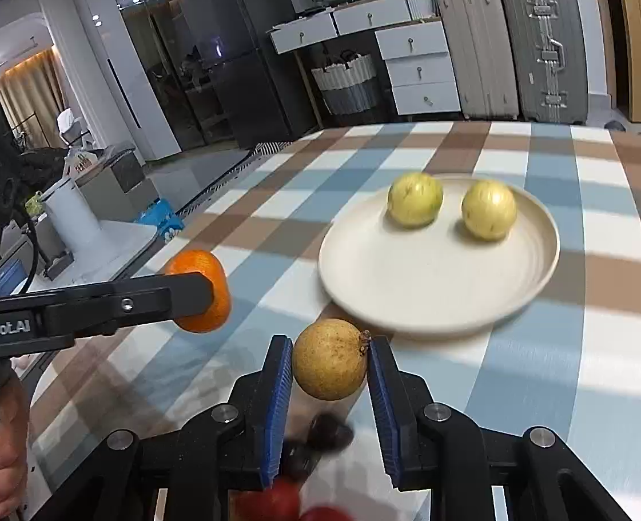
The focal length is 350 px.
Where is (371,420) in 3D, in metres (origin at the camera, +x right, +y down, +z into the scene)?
(0.031, 0.099, 0.201)

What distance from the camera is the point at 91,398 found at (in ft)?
0.921

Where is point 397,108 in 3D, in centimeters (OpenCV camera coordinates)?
(47.1, -94.3, 199.6)

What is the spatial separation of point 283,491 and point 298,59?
2593 millimetres

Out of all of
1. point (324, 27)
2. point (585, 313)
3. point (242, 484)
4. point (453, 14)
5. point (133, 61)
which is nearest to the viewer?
point (242, 484)

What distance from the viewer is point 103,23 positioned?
97.13 inches

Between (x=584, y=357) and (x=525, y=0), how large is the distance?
71.84 inches

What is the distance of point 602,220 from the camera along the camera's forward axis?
0.259 m

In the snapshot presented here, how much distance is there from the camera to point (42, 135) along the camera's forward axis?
3.410m

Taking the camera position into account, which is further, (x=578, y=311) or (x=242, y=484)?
(x=578, y=311)

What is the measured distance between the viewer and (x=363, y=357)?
0.126 m

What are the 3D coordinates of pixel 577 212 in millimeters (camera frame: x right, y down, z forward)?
(257, -48, 280)

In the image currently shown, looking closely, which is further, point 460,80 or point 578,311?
point 460,80

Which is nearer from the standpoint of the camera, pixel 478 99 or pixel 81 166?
pixel 81 166

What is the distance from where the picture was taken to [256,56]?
217.8 centimetres

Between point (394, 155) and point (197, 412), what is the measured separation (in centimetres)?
42.2

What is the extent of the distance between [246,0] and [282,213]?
7.771 feet

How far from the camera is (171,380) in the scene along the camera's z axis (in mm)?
275

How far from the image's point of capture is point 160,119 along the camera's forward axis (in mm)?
3215

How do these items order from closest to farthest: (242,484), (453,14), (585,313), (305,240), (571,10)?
(242,484), (585,313), (305,240), (571,10), (453,14)

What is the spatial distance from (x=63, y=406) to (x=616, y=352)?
19.71 inches

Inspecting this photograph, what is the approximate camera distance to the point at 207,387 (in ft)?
0.849

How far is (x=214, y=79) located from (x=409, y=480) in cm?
304.5
